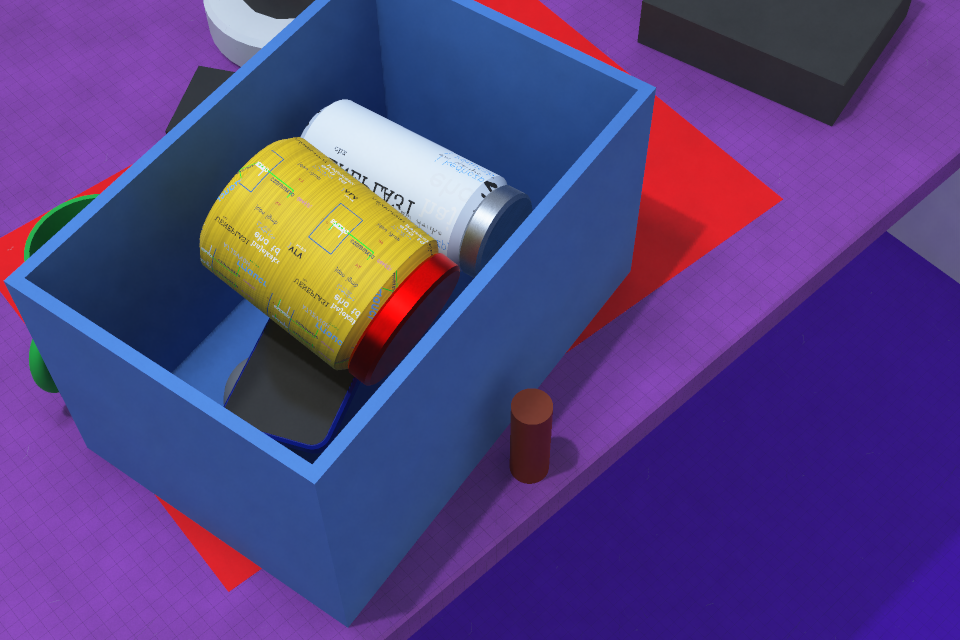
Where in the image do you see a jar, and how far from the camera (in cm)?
(423, 182), 76.0 cm

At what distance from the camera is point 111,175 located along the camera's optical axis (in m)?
0.940

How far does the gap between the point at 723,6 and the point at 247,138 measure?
0.379 m

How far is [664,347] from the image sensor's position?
0.855m

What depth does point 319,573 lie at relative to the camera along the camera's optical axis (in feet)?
2.323

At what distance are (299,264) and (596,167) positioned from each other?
168mm

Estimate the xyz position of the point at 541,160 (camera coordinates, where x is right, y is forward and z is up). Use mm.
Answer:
(39, 849, 100)

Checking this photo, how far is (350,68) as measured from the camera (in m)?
0.848

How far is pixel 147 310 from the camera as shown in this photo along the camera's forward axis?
786 millimetres

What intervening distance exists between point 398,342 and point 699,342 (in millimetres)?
234

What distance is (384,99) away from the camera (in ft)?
2.970

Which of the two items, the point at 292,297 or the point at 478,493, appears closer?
the point at 292,297

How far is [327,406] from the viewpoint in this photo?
74.6 centimetres

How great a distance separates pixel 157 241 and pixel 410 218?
0.143m

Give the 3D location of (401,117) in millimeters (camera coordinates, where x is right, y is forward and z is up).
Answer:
(-53, 910, 136)

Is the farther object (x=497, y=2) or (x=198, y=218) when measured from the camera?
(x=497, y=2)

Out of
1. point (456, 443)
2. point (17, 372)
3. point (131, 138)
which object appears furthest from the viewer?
point (131, 138)

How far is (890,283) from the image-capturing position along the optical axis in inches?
78.55
